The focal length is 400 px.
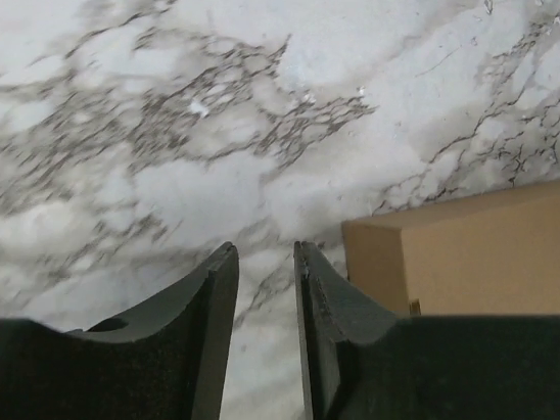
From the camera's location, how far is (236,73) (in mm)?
187

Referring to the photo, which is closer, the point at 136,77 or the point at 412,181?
the point at 136,77

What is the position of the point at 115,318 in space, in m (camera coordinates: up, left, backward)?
(-0.021, 0.033, -0.080)

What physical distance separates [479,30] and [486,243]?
137 mm

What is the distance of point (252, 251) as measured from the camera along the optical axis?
195mm

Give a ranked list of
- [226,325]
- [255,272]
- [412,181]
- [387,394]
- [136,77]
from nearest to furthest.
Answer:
[387,394], [226,325], [136,77], [255,272], [412,181]

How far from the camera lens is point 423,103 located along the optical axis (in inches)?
8.69

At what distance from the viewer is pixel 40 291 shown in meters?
0.167

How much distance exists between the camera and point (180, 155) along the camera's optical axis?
181 mm

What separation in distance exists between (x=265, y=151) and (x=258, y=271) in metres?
0.058

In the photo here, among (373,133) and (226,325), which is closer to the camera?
(226,325)

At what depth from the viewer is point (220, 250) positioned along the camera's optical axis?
0.134 metres

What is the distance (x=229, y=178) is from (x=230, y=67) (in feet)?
0.169

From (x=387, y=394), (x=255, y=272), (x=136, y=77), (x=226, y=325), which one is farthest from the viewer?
(x=255, y=272)

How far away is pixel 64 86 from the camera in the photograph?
0.165m

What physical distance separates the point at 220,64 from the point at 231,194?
6.0 cm

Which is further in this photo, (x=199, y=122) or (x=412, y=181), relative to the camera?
(x=412, y=181)

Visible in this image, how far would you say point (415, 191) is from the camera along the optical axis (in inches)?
8.75

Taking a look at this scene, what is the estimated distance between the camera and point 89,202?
17.1cm

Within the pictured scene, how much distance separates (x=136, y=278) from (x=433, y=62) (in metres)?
0.193

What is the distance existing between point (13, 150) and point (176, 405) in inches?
5.59

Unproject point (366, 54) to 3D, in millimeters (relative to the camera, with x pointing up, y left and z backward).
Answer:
(82, -45, -208)

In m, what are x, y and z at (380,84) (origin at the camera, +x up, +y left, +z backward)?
(0.067, -0.054, -0.211)
